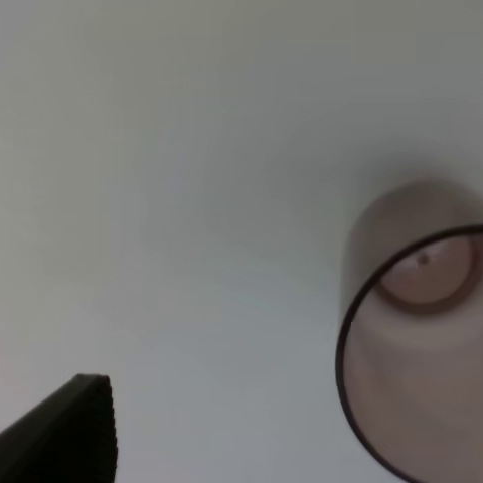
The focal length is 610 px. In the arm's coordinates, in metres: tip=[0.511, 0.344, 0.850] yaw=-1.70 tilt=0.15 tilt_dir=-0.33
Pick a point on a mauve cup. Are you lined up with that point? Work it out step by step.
Mauve cup: at (464, 297)
Where the gripper would land: (290, 236)
Offset right in the picture ≈ 0.072 m
Offset up in the picture ≈ -0.025 m
Picture right, in the arm's axes = (cos(yaw), sin(yaw)) = (cos(-1.70), sin(-1.70)) = (-0.129, -0.992)
Picture up, in the arm's axes = (-sin(yaw), cos(yaw)) = (0.992, -0.129)
Move = offset right × picture right + offset up × picture up = 0.072 × (-0.129, -0.992) + (-0.025) × (0.992, -0.129) = (-0.034, -0.068) m
New position = tip + move = (0.511, 0.344) + (-0.034, -0.068) = (0.477, 0.276) m
Length of the move = √((-0.034)² + (-0.068)²) = 0.076 m
Lined up (within 0.02 m)? 0.076 ≥ 0.02, so no
